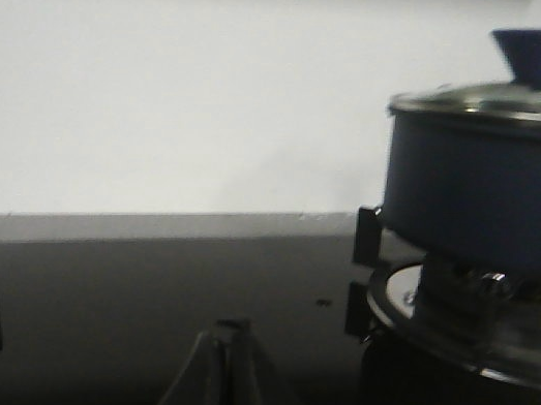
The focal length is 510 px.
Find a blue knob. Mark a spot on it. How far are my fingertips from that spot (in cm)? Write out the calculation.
Where the fingertips would meet: at (226, 369), depth ≈ 11.6 cm
Blue knob: at (530, 51), depth ≈ 29.5 cm
Forward = object depth - fingertip depth = 29.5 - 11.6 = 17.9 cm
Right of the fingertips ≈ 17.3 cm
Down from the fingertips ≈ -13.2 cm
Distance = √(forward² + right² + down²) = √(17.9² + 17.3² + (-13.2)²) = 28.2 cm
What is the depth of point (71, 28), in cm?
49.0
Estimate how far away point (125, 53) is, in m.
0.506
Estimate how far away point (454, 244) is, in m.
0.293
